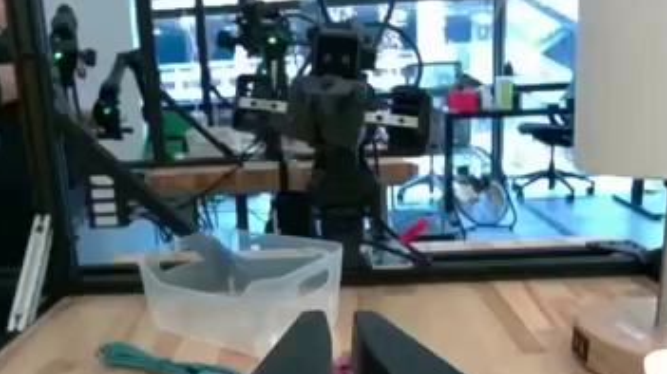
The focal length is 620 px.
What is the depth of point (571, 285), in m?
0.723
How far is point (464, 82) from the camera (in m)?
4.234
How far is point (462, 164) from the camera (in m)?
4.298
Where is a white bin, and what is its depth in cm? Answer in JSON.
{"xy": [227, 300], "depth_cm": 58.9}
